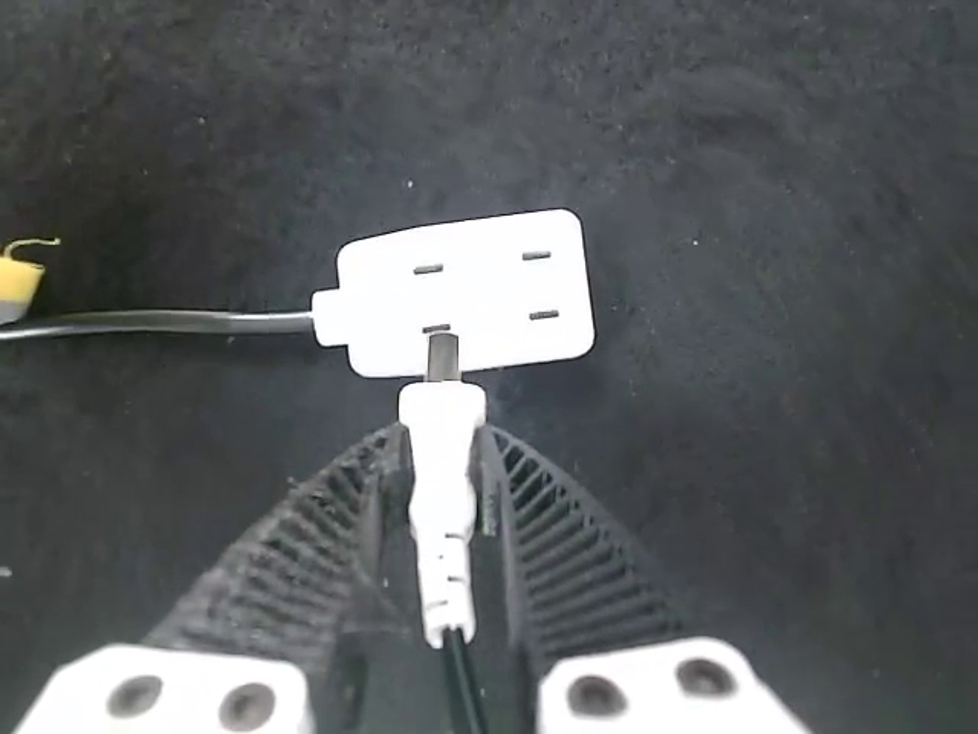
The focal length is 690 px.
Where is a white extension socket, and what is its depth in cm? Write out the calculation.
Pixel: (497, 282)
Endpoints: (314, 314), (587, 281)
Span in pixels = sqrt((587 - 314)**2 + (314 - 281)**2) = 275 px
True span ~ 5.5 cm
Distance from the camera = focal length * true span / span in pixels = 690 * 5.5 / 275 = 13.8 cm
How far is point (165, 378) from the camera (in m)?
0.158
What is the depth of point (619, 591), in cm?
8.9
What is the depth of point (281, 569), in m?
0.091
